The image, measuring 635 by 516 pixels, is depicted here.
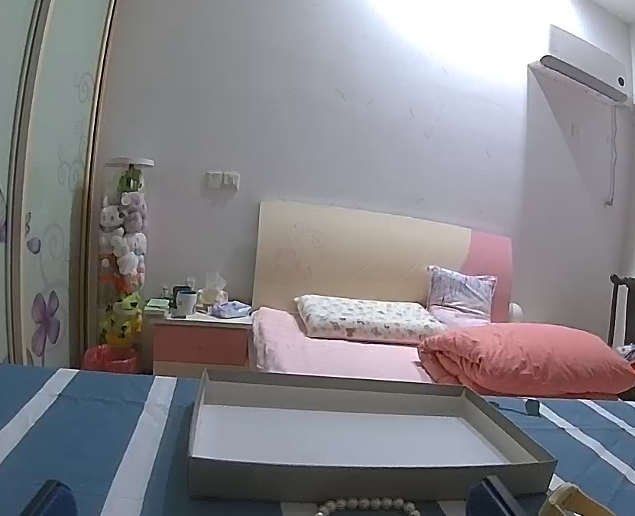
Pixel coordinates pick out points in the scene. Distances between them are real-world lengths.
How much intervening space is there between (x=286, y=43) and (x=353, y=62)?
0.373 meters

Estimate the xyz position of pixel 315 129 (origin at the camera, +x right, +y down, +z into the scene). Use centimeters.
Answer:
(0.1, -69.2, 245.9)

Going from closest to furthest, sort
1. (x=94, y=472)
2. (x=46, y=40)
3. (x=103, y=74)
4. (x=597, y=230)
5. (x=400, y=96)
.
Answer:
(x=94, y=472) < (x=46, y=40) < (x=103, y=74) < (x=400, y=96) < (x=597, y=230)

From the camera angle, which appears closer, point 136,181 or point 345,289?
point 136,181

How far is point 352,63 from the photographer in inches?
97.21

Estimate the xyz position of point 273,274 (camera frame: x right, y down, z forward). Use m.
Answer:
(-0.220, 0.080, 2.382)

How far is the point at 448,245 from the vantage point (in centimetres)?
255.7

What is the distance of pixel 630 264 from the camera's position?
113.25 inches

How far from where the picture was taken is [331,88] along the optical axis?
245.9 centimetres

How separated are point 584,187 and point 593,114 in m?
0.561

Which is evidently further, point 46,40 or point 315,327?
point 315,327

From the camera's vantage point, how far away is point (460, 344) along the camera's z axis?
1527 mm

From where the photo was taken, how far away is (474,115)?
262.4cm

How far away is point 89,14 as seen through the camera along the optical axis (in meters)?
1.849

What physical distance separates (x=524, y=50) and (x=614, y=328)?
5.975ft

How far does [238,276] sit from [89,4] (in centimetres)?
161.0

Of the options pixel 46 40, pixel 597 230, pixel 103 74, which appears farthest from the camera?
pixel 597 230

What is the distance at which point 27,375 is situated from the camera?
0.491 meters

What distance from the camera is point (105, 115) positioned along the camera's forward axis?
223.4cm

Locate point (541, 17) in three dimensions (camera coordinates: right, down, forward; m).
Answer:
(1.540, -1.727, 2.677)

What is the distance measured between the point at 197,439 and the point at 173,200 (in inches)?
82.41

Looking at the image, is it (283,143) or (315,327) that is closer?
(315,327)

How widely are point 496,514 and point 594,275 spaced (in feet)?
11.050
